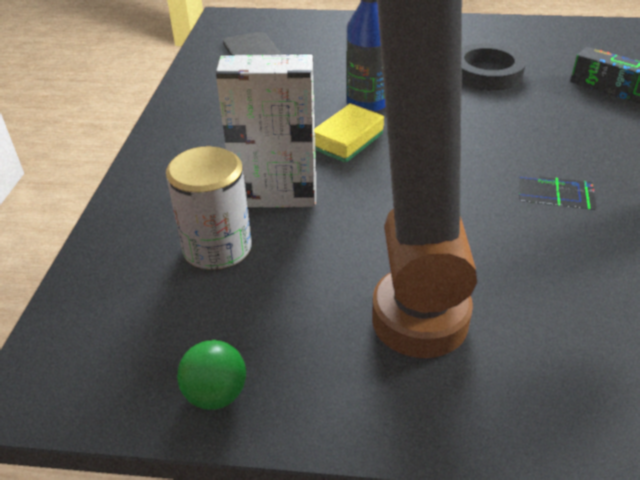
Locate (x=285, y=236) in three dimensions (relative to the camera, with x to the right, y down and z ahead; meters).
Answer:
(-0.038, -0.004, 0.718)

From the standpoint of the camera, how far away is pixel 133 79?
2.489m

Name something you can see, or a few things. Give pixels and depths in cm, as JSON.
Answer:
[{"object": "ball", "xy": [211, 375], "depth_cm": 51.6}, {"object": "can", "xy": [210, 207], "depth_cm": 62.1}]

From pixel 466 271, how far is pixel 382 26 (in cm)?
21.0

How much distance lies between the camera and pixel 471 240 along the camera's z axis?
70.8 centimetres

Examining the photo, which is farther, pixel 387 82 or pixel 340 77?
pixel 340 77

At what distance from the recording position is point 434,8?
15.39 inches

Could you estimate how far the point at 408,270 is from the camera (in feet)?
1.710

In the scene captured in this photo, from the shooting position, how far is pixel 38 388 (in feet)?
1.872

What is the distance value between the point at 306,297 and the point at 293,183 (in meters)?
0.150

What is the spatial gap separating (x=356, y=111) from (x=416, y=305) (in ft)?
1.279

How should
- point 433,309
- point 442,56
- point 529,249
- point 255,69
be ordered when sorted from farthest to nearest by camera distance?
point 529,249 → point 255,69 → point 433,309 → point 442,56

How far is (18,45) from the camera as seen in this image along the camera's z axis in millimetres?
2734

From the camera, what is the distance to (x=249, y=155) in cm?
70.9

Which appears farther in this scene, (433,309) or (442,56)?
(433,309)

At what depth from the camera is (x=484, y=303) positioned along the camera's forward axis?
0.638 m

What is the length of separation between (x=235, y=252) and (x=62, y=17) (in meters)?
2.725

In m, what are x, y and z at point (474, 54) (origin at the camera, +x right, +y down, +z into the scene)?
(0.242, -0.291, 1.012)
